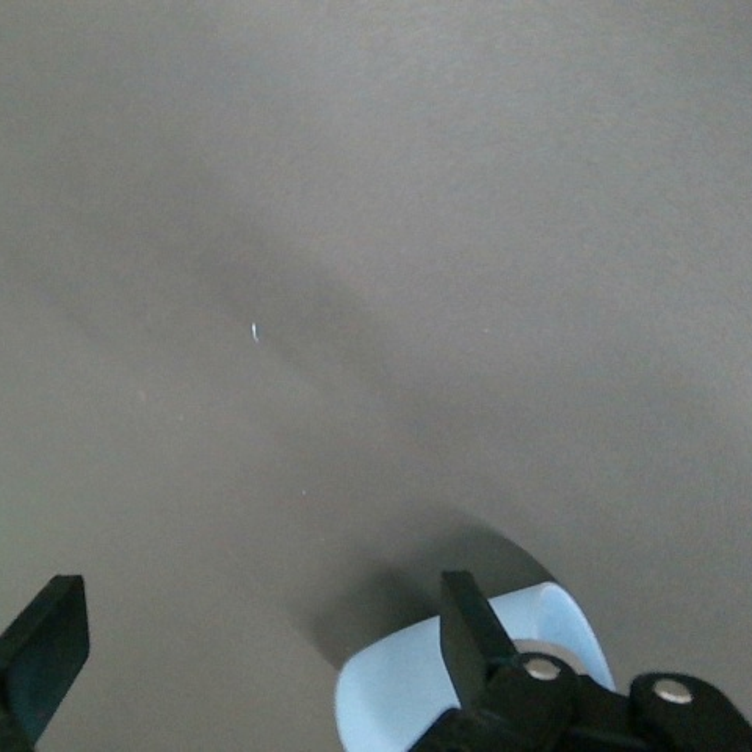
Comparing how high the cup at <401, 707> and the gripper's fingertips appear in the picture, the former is lower.
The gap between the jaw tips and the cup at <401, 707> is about 5.3 inches.
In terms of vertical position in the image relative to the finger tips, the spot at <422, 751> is further down.
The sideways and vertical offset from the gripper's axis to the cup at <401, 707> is 2.1 inches to the right and 3.4 inches down.
